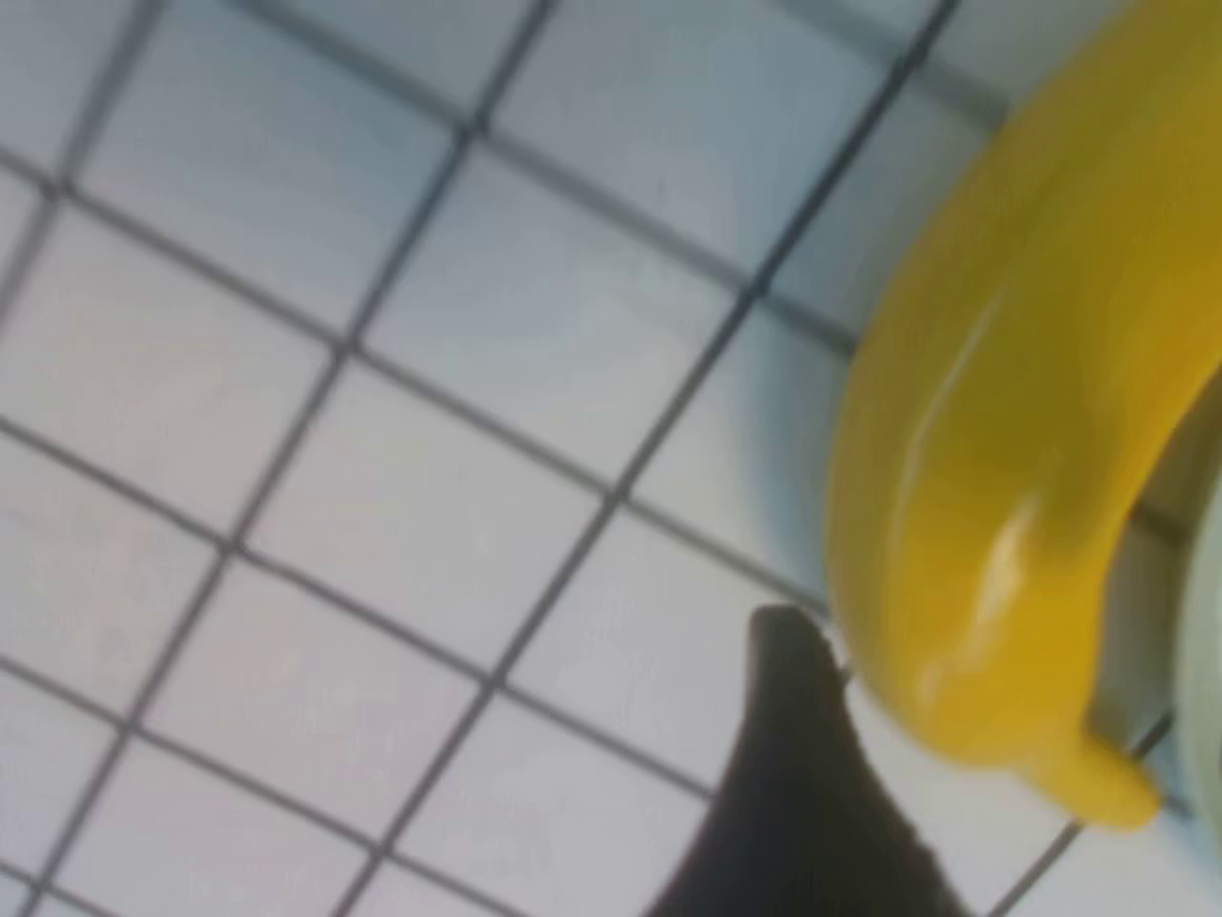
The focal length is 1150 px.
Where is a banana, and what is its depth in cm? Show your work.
Position in the image: (1041, 344)
Edges: (975, 765), (1077, 60)
Size in pixels = √((1077 - 975)² + (765 - 60)²) = 712 px
True size ≈ 10.0 cm
Depth = focal length · true size / size in pixels = 1150 · 10.0 / 712 = 16.2 cm
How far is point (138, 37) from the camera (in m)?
0.175
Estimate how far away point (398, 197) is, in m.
0.179
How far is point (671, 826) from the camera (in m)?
0.208
